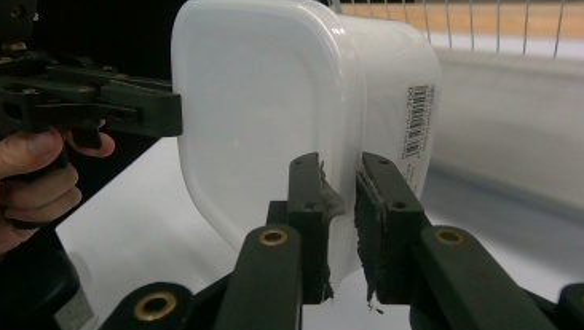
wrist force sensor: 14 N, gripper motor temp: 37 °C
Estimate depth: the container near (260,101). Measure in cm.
15.1
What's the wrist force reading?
The wrist force sensor reads 14 N.
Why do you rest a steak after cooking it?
Resting lets the juices settle back into the meat so less runs out when you cut it.
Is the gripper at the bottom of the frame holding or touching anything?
Yes, its jaws are closed around the rim of the white lidded container.
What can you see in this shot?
A white plastic container with a lid, black gripper jaws, a second black gripper with a person's hand on it, a white surface and some thin wire bars.
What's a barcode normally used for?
It's scanned to identify a product, for example at a checkout or in stock tracking.
